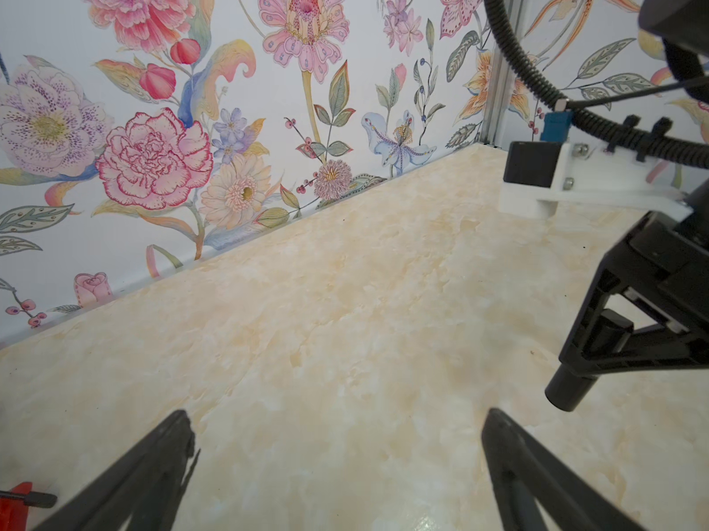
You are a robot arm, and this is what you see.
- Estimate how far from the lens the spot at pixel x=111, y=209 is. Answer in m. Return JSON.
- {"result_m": 0.422}
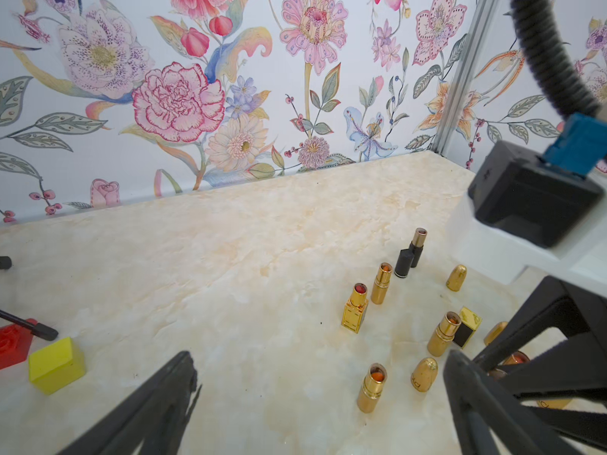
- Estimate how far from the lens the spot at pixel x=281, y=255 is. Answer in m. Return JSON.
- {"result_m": 0.420}
